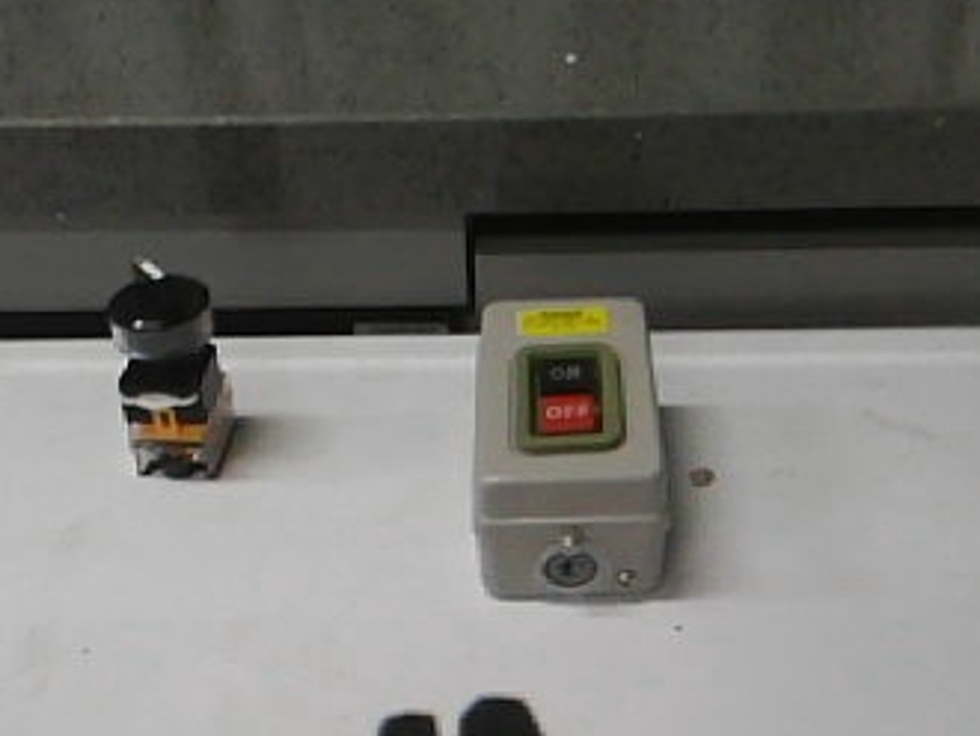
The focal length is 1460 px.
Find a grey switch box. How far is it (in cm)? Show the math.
Pixel: (565, 455)
Endpoints: (476, 449), (660, 449)
Apparent size = 660 - 476 = 184 px
True size ≈ 5.5 cm
Distance = focal length * true size / apparent size = 1460 * 5.5 / 184 = 43.6 cm
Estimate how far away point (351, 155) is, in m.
0.533
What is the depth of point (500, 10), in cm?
60.6
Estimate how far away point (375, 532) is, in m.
0.487
